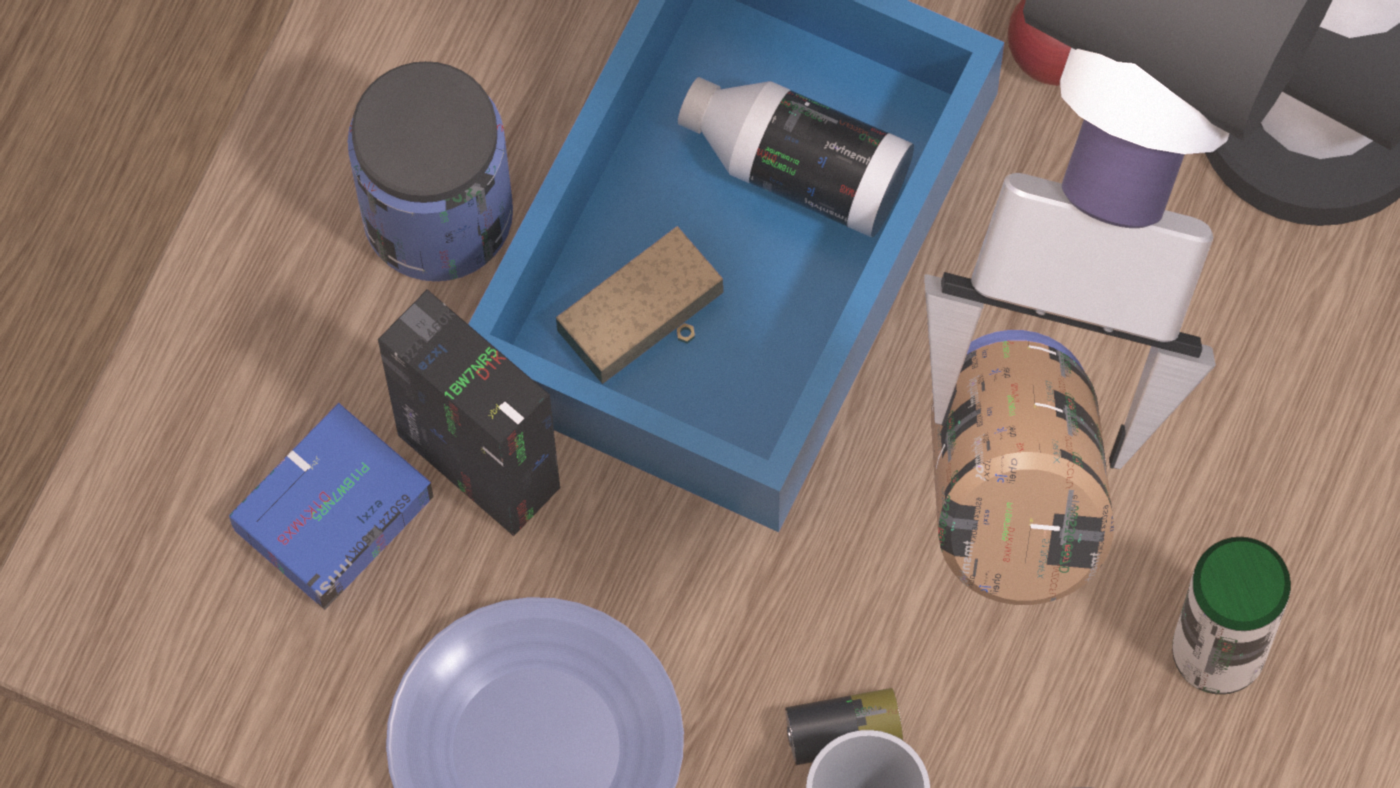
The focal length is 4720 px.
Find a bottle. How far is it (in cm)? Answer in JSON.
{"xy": [801, 150], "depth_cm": 269.7}
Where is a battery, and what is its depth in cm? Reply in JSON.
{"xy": [839, 721], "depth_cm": 261.2}
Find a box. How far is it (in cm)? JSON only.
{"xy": [639, 304], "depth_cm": 270.2}
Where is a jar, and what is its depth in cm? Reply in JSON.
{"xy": [431, 171], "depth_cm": 261.6}
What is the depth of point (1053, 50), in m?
2.73
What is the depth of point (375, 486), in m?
2.67
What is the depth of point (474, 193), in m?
2.63
